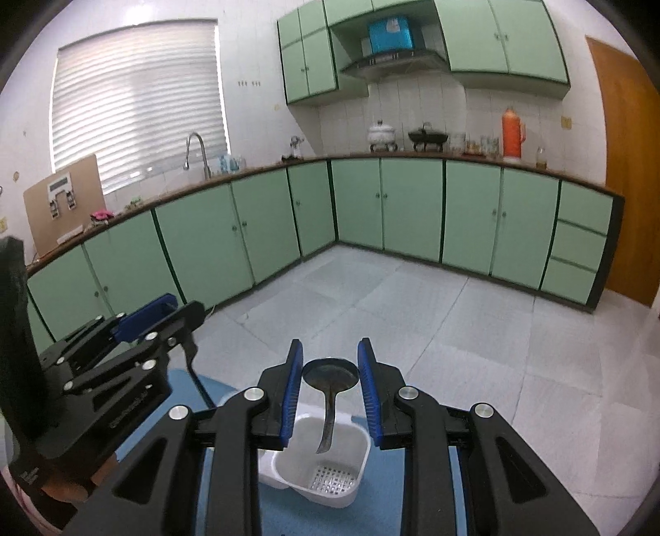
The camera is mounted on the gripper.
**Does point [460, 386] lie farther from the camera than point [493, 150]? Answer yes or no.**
No

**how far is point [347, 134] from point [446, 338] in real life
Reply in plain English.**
A string stretched from point [446, 338] to point [347, 134] would measure 83.5 inches.

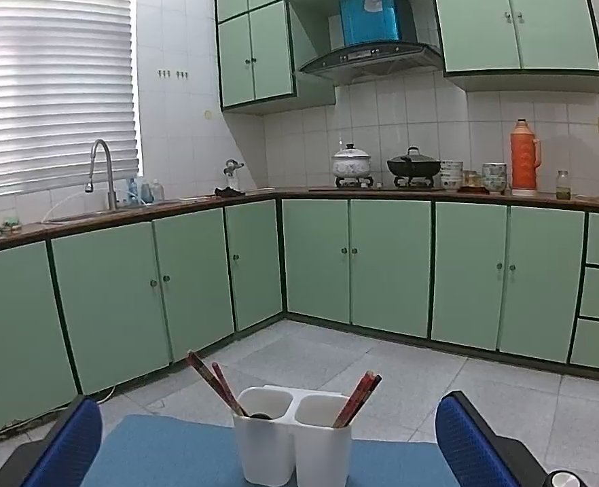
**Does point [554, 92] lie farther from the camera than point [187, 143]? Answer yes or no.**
No

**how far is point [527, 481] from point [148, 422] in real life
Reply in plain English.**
A string stretched from point [148, 422] to point [527, 481] would measure 27.7 inches.

